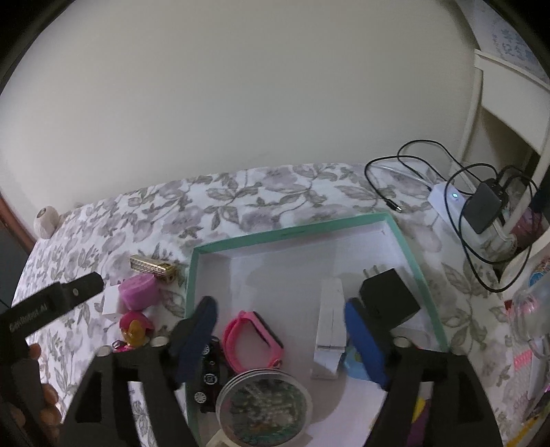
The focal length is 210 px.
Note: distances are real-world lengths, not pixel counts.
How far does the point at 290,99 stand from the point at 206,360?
375mm

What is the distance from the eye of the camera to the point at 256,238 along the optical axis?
0.23m

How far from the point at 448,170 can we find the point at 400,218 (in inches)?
10.97

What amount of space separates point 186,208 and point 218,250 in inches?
5.33

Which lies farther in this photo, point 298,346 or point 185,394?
point 298,346

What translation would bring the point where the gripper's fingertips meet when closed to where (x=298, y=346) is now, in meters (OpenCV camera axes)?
(0.017, 0.058, 0.048)

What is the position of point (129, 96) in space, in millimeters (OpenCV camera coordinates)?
(-291, -284, 258)

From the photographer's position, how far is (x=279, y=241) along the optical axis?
23.7 cm

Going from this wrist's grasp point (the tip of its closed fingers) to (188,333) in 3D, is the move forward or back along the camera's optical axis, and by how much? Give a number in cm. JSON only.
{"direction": "back", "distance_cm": 5.2}

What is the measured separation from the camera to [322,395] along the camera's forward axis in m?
0.14

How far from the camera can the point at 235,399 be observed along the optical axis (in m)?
0.12

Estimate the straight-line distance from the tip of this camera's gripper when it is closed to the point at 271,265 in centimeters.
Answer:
10.3

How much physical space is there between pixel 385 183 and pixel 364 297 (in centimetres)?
21.3

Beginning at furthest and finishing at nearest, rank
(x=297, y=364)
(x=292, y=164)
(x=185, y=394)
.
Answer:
(x=292, y=164) → (x=297, y=364) → (x=185, y=394)

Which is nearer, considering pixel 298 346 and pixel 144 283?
pixel 298 346

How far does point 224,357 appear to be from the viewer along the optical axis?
0.16 m

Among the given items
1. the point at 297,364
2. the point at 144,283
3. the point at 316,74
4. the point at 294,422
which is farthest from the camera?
the point at 316,74

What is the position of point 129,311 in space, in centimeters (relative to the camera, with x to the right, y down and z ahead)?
(-16.7, 7.7, 18.5)

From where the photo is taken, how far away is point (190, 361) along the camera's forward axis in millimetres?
72

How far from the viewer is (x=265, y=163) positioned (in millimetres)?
389

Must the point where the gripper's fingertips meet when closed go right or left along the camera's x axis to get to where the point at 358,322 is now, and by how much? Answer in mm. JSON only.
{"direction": "right", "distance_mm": 36}

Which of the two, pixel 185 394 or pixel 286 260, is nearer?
pixel 185 394

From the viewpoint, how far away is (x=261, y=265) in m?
0.23

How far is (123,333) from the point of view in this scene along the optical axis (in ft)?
0.56

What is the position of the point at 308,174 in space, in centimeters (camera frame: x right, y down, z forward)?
(4.8, -11.0, 32.9)

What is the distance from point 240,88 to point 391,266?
1.135ft

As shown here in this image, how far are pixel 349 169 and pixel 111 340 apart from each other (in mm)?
443
